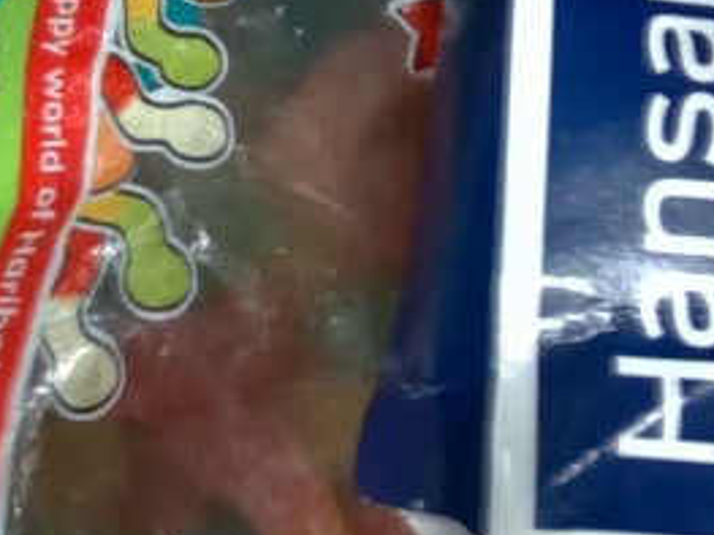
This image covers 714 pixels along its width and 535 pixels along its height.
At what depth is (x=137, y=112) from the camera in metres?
0.089

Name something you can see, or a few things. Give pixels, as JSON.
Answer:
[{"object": "gummy bag", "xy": [137, 367]}]

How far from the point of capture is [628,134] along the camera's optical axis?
7.0 cm

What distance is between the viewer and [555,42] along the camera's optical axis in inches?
2.83

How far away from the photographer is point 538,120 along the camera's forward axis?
2.77 inches

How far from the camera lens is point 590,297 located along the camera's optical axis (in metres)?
0.068

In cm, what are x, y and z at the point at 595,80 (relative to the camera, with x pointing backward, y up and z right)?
(-7.1, 1.5, 1.8)

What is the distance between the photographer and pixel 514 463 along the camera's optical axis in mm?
66

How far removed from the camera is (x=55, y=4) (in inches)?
3.51

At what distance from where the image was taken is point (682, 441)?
0.066 m
